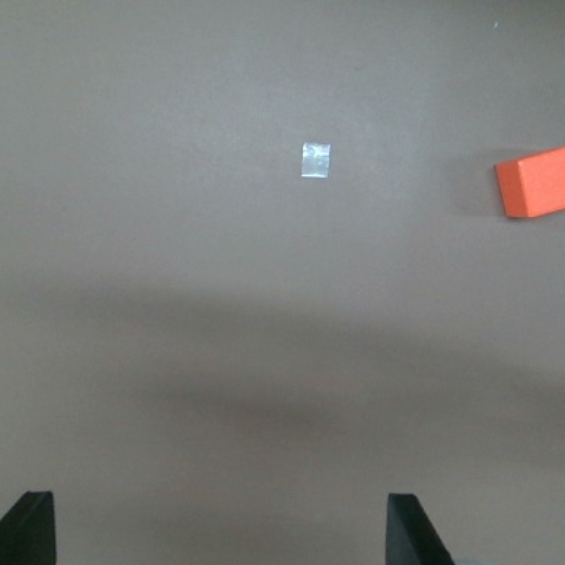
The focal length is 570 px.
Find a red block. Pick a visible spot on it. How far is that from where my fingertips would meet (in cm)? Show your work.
Where the fingertips would meet: pixel (222, 506), depth ~ 16.4 cm
Red block: pixel (539, 184), depth ~ 46.1 cm
Forward = object depth - fingertip depth = 46.1 - 16.4 = 29.7 cm
Right of the fingertips ~ 24.2 cm
Down from the fingertips ~ -15.2 cm
Total distance = sqrt(forward**2 + right**2 + down**2) = sqrt(29.7**2 + 24.2**2 + (-15.2)**2) = 41.2 cm
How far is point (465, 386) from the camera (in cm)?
53.9
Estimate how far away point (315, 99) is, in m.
0.500
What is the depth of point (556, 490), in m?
0.553
